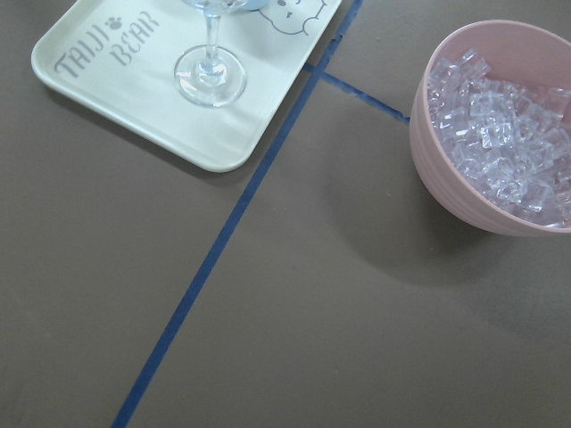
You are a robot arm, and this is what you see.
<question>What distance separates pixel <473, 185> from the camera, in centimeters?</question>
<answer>The depth is 35.3 cm.</answer>
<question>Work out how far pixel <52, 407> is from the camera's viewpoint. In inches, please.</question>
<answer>It's 11.9 in away.</answer>
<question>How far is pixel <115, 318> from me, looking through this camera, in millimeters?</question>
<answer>The depth is 330 mm.</answer>
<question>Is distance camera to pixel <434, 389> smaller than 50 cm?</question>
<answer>Yep.</answer>
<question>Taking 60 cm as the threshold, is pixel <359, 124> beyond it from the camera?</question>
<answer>Nope.</answer>
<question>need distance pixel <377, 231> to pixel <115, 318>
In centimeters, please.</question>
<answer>About 24.0 cm.</answer>
